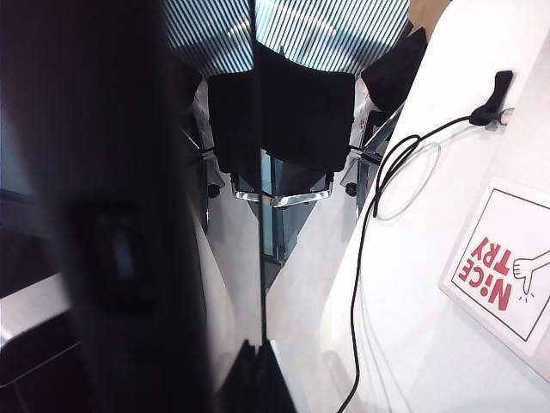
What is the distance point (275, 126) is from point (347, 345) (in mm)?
1123

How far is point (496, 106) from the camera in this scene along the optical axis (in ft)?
1.081

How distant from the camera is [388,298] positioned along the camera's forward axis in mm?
408

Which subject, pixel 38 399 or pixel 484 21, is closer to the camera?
pixel 38 399

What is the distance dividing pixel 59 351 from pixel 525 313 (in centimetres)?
25.1

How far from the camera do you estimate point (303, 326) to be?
221.7 cm

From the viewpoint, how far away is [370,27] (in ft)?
6.377

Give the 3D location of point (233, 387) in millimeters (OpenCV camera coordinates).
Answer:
(-10, 38, 82)

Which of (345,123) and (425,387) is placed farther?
(345,123)

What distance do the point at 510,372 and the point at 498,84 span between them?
226 millimetres

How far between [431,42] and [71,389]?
18.97 inches

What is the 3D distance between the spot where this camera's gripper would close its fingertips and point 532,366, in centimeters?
20.7

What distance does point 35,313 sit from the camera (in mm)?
155

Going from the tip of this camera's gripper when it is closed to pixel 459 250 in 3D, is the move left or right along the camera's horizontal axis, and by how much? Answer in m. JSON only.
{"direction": "right", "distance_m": 0.147}

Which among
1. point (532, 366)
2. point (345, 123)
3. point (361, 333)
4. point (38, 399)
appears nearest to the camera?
point (38, 399)

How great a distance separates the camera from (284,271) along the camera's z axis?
2891mm

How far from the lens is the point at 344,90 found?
1609 millimetres

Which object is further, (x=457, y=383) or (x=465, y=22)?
(x=465, y=22)

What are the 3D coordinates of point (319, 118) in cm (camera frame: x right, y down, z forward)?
(15.4, -34.1, 153.5)

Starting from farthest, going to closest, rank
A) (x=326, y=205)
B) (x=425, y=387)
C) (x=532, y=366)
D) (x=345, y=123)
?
(x=326, y=205), (x=345, y=123), (x=425, y=387), (x=532, y=366)

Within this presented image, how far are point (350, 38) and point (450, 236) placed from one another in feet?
6.064

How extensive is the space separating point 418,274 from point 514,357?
0.401 feet

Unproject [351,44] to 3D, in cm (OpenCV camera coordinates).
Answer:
(36.2, -81.0, 197.8)

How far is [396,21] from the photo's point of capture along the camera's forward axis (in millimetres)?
1922

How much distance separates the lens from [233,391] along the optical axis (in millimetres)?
82

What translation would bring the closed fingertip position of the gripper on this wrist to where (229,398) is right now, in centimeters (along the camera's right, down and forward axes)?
(-0.1, 0.2, -1.6)

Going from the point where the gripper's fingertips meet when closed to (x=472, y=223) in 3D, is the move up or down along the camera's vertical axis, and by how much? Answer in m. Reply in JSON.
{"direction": "up", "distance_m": 0.024}
